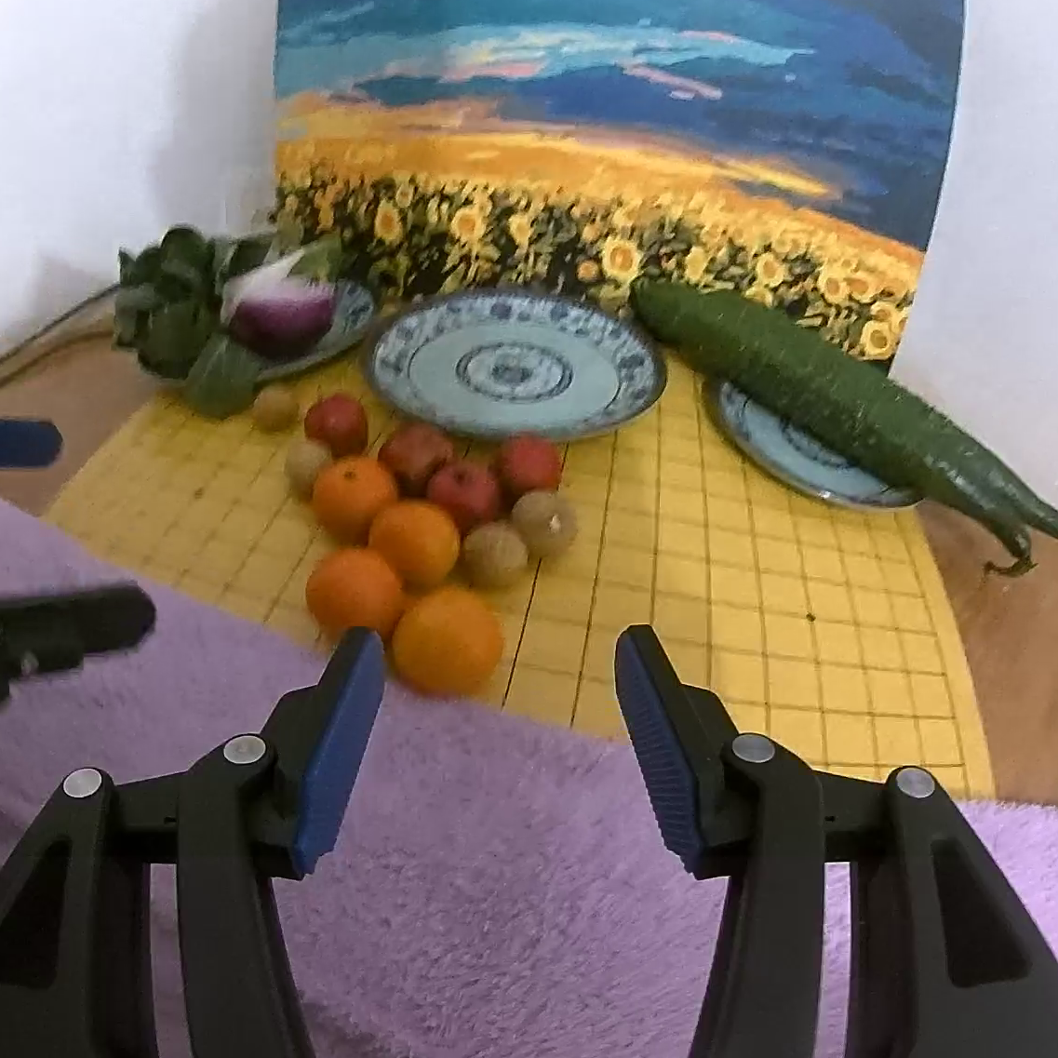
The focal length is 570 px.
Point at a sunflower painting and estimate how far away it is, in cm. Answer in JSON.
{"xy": [555, 78], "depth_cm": 30.4}
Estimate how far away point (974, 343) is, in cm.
30.0
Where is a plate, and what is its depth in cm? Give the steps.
Pixel: (477, 364)
Edges: (366, 360), (664, 368)
Apparent size = sqrt((664 - 366)^2 + (368 - 360)^2) = 298 px
Physical size ≈ 17.5 cm
Depth = focal length * physical size / apparent size = 570 * 17.5 / 298 = 33.5 cm
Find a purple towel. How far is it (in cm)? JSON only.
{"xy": [498, 915], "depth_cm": 12.5}
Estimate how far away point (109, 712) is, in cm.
15.8
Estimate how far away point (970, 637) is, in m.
0.205
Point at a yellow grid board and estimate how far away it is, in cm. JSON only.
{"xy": [813, 612], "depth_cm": 21.6}
